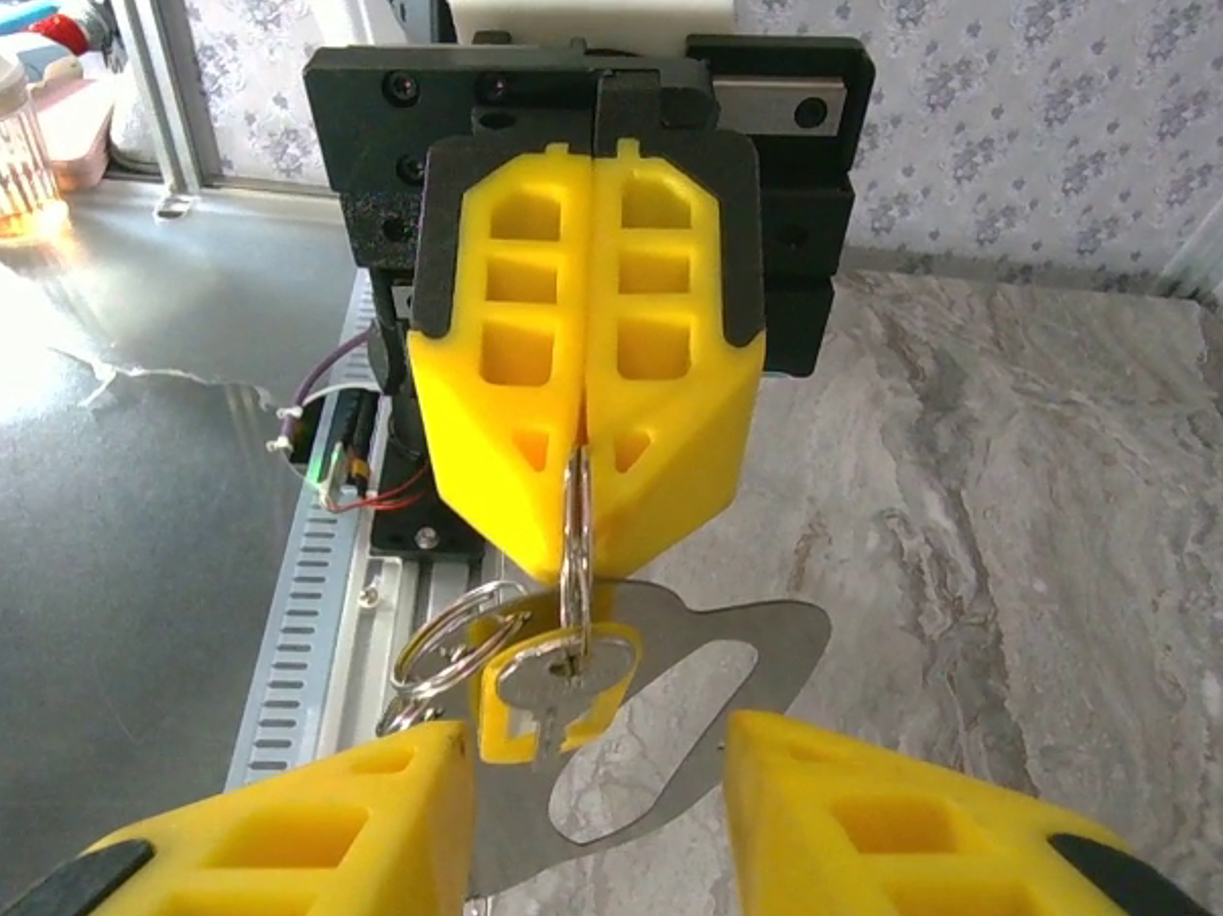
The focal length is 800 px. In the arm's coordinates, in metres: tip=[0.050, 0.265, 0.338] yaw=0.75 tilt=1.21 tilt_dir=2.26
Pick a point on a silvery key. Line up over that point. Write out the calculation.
Silvery key: at (549, 693)
Where the gripper would land: below the picture
Error right in the picture ~ -0.005 m
Error up in the picture ~ 0.012 m
Picture right, in the arm's axes = (cos(yaw), sin(yaw)) = (cos(0.75), sin(0.75)) = (0.732, 0.682)
Picture up, in the arm's axes = (-sin(yaw), cos(yaw)) = (-0.682, 0.732)
Move = error right * picture right + error up * picture up = -0.005 * (0.732, 0.682) + 0.012 * (-0.682, 0.732) = (-0.012, 0.005) m
Goal = tip + move = (0.050, 0.265) + (-0.012, 0.005) = (0.038, 0.270) m
Length of the move = sqrt((-0.012)**2 + 0.005**2) = 0.013 m
Already lined up (within 0.02 m)? 0.013 < 0.02, so yes
